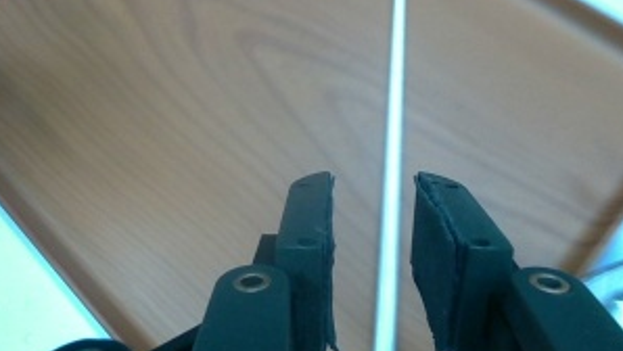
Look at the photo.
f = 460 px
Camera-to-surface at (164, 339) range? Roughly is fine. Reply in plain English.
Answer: The surface at (164, 339) has a depth from the camera of 19 centimetres.
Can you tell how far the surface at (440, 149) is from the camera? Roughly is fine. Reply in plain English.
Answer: From the lens, the surface at (440, 149) is about 21 centimetres away.
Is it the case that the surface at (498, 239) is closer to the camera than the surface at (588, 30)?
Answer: Yep
